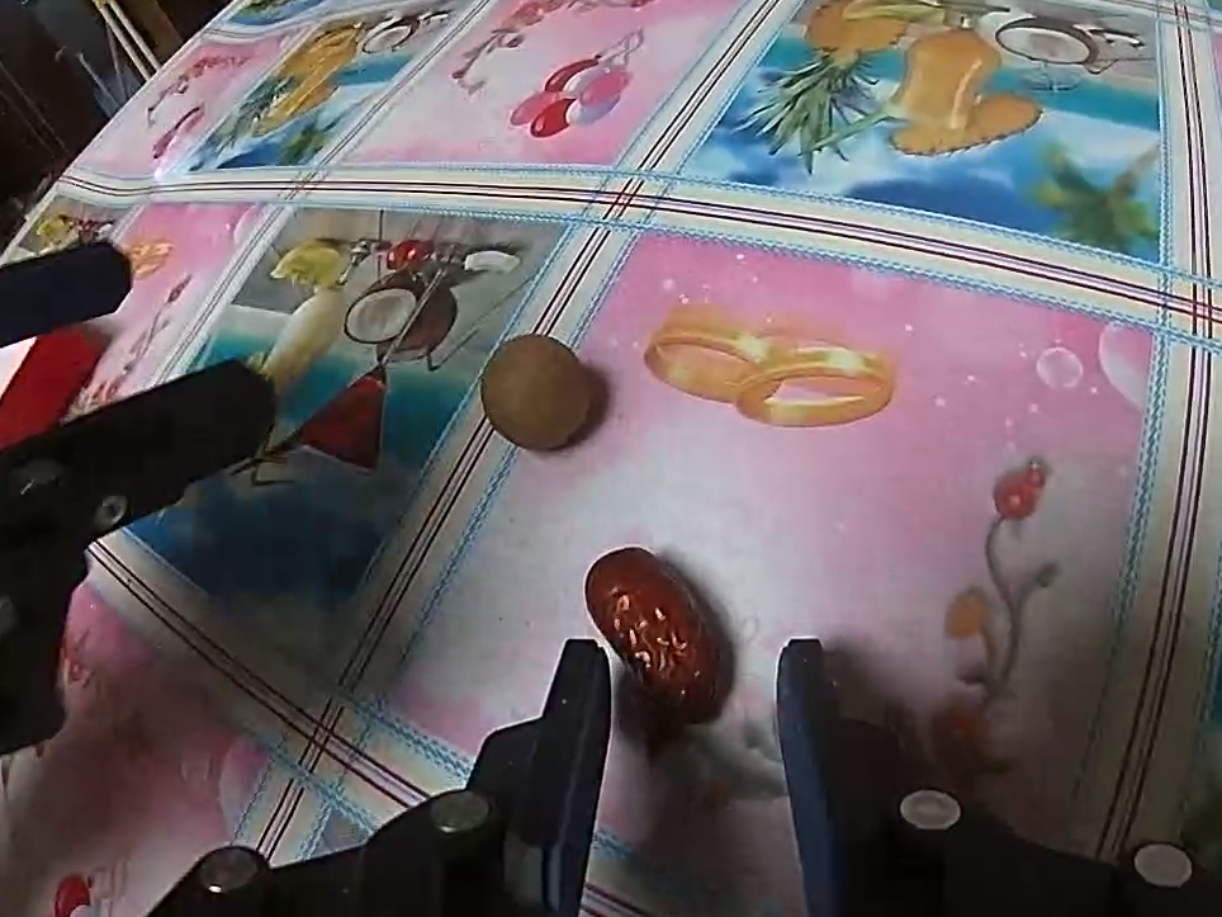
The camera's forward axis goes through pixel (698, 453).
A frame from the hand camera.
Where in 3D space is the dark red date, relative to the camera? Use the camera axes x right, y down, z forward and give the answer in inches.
-0.2, 1.1, 4.9
